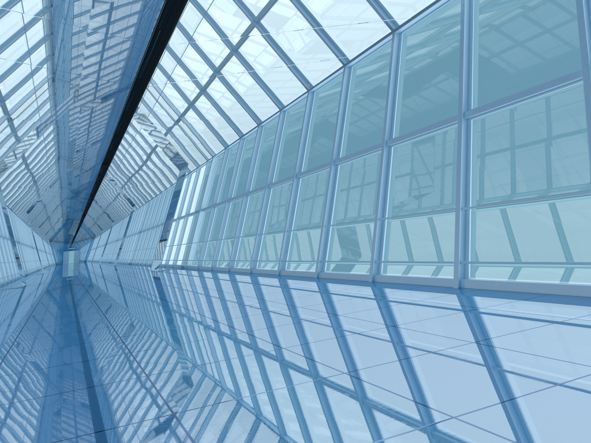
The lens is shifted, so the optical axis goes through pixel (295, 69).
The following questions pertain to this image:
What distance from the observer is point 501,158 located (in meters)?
48.7

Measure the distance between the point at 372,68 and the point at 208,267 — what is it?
1262 inches

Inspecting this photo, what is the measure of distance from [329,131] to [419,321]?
35.1 metres

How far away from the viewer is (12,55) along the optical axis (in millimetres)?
7749

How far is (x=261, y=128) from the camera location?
1659 cm

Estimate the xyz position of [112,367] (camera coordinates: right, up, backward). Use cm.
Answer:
(-138, -225, -369)

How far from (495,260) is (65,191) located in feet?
124

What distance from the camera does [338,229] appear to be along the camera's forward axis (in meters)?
34.5

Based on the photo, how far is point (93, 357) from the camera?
409cm

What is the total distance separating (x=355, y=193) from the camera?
123 ft

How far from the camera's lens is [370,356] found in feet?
10.6

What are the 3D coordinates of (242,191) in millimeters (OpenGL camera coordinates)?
(-3623, -8278, -33166)

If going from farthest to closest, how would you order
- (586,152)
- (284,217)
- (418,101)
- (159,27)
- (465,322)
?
(586,152) → (418,101) → (284,217) → (159,27) → (465,322)

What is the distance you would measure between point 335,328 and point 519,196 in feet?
163

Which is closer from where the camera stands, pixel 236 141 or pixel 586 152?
pixel 236 141

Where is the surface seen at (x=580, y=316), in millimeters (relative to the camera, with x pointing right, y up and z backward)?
(2211, -1919, -3785)

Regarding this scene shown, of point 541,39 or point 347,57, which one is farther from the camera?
point 541,39

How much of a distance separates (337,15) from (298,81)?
4.01 m

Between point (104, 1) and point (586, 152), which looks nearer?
point (104, 1)

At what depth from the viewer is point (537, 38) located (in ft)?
178

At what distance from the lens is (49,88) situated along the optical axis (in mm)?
9097

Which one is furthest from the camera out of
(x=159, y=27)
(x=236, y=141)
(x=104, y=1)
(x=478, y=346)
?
(x=236, y=141)

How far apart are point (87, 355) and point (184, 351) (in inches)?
37.5
